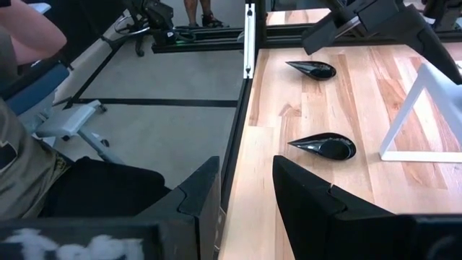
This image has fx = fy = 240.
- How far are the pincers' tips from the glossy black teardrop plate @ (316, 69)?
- The fingertips are 40.0 cm from the glossy black teardrop plate @ (316, 69).
